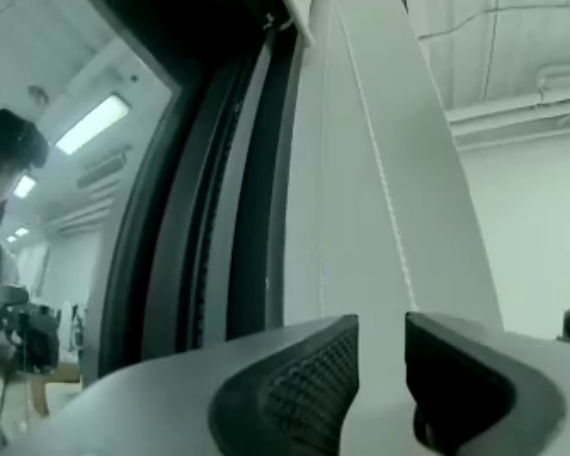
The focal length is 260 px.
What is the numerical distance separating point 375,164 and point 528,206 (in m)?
1.943

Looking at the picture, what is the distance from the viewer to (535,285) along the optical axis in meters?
1.198

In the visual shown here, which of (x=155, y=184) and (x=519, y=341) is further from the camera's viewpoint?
(x=155, y=184)

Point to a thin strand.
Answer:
(375, 135)

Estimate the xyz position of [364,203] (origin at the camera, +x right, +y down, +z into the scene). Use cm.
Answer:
(9.2, -2.8, 29.0)

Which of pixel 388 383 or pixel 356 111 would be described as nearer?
pixel 388 383

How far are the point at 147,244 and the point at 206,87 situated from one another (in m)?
0.258

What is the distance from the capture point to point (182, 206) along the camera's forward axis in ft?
1.013

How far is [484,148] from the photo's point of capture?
62.81 inches

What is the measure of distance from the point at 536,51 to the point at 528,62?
10.6cm

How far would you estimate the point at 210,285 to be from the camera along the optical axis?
0.872 ft

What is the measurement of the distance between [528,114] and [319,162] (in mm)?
1940

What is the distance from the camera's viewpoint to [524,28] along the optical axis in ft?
2.812

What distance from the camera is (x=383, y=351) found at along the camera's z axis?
229 millimetres

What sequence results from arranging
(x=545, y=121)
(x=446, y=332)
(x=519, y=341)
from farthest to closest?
1. (x=545, y=121)
2. (x=446, y=332)
3. (x=519, y=341)

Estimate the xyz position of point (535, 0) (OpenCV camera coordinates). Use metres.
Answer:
(1.365, -1.394, 0.670)

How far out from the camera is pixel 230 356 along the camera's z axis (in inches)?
3.45

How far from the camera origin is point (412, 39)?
339 millimetres
